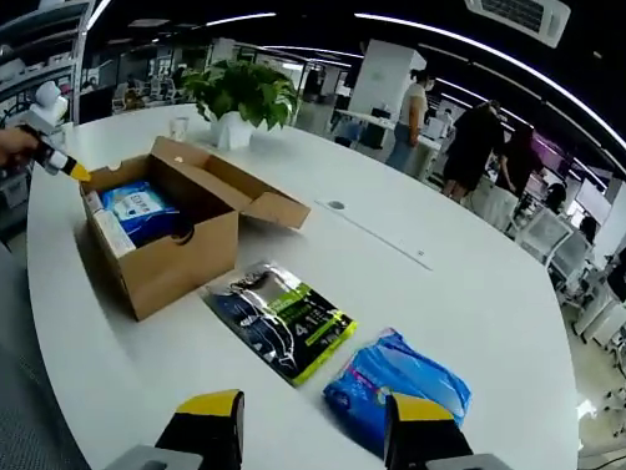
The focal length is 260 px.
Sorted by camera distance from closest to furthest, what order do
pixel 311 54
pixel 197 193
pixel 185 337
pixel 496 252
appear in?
pixel 185 337, pixel 197 193, pixel 496 252, pixel 311 54

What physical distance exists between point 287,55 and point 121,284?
7.118 m

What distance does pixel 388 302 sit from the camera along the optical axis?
36.8cm

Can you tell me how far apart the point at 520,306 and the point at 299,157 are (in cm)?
77.7

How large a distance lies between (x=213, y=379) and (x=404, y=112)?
2857 mm

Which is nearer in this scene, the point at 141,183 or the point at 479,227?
the point at 141,183

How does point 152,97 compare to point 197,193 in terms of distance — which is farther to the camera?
point 152,97

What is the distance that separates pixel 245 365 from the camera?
23.8 centimetres

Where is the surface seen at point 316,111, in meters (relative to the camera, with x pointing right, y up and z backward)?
(0.067, 2.815, -5.521)

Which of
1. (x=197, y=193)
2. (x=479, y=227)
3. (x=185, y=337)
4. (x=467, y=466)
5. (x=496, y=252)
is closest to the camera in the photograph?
(x=467, y=466)

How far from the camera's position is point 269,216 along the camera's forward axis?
357mm

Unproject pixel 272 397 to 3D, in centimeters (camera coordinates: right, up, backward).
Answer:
(-3.9, -15.3, -21.5)

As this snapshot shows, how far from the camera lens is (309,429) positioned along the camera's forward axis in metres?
0.194

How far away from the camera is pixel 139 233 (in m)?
0.325

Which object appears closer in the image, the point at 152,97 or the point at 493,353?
the point at 493,353

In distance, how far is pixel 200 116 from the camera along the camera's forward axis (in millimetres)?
1223

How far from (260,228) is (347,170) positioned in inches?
20.15

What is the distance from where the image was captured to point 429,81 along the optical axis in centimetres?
227.4

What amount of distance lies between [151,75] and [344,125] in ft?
15.544

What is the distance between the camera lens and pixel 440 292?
42.3cm

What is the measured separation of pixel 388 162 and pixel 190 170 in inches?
103.19

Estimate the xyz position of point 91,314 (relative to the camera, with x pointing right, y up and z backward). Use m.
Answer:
(-0.267, -0.084, -0.223)

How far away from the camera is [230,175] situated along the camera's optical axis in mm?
523
